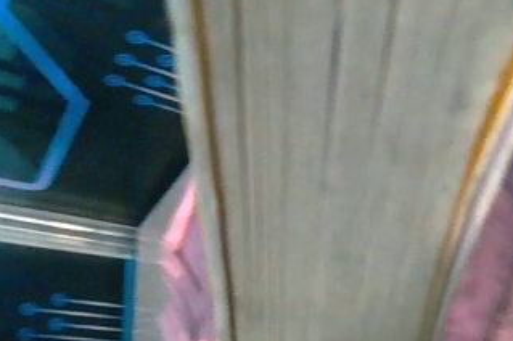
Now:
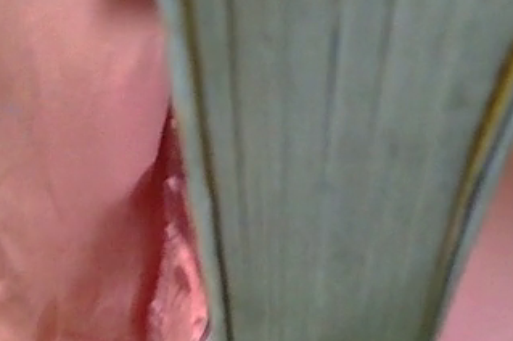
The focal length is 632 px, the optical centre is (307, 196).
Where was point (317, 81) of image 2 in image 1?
moved
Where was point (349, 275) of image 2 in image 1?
moved
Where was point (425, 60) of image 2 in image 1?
moved
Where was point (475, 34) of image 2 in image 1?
moved
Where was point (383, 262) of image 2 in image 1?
moved
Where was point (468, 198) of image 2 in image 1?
moved
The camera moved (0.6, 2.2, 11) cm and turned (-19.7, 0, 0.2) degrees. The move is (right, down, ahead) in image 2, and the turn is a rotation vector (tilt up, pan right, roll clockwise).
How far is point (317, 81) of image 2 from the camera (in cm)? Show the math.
Same point in image 1: it moved, so can't triangulate
Estimated depth ≈ 4.8 cm
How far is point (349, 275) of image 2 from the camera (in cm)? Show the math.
Same point in image 1: it moved, so can't triangulate
Estimated depth ≈ 5.2 cm
